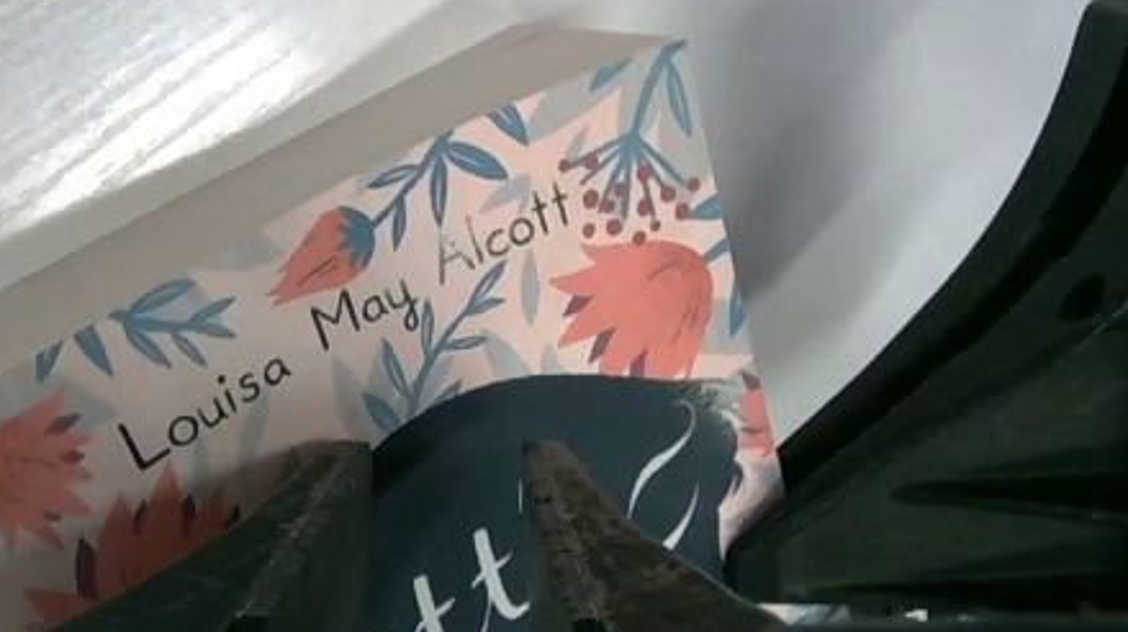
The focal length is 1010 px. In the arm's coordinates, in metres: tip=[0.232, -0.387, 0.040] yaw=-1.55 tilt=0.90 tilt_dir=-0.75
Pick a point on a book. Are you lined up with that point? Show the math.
Book: pixel (507, 219)
Where the gripper would land if it went straight down: (431, 452)
Gap right in the picture ≈ 0.014 m
Gap up in the picture ≈ 0.034 m
Picture right, in the arm's axes = (cos(yaw), sin(yaw)) = (cos(-1.55), sin(-1.55)) = (0.021, -1.000)
Picture up, in the arm's axes = (-sin(yaw), cos(yaw)) = (1.000, 0.021)
Move = gap right × picture right + gap up × picture up = 0.014 × (0.021, -1.000) + 0.034 × (1.000, 0.021) = (0.034, -0.013) m
Goal = tip + move = (0.232, -0.387) + (0.034, -0.013) = (0.266, -0.400) m
Distance to move = √(0.034² + (-0.013)²) = 0.036 m
Lined up (within 0.02 m)? 0.036 ≥ 0.02, so no
